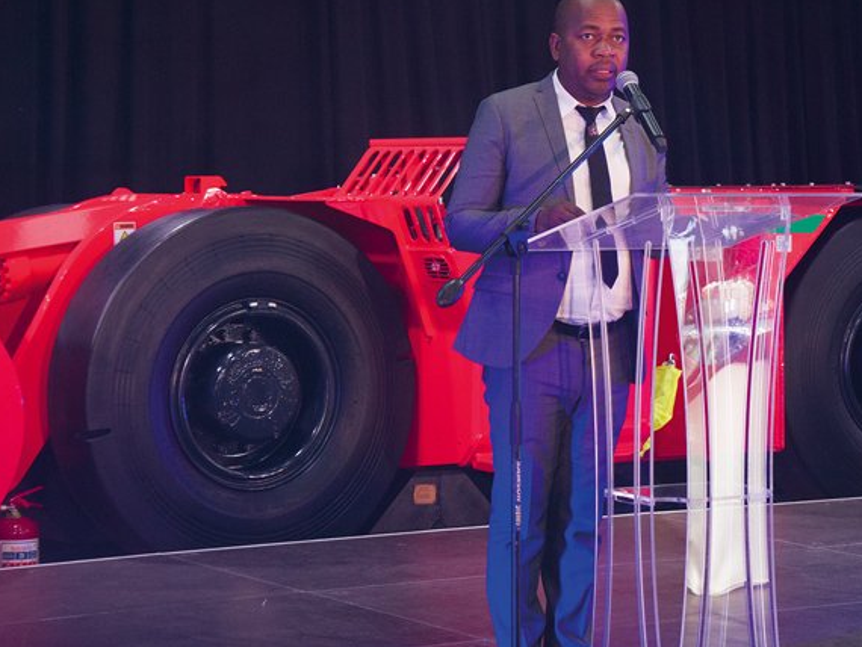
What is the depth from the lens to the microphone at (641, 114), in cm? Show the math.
Opposite edges: (625, 70), (662, 152)
True size across the view: about 17.1 cm
Size in pixels = sqrt((662 - 625)^2 + (152 - 70)^2) = 90 px
Focal length: about 1870 px
Depth = focal length * true size / size in pixels = 1870 * 17.1 / 90 = 355.3 cm
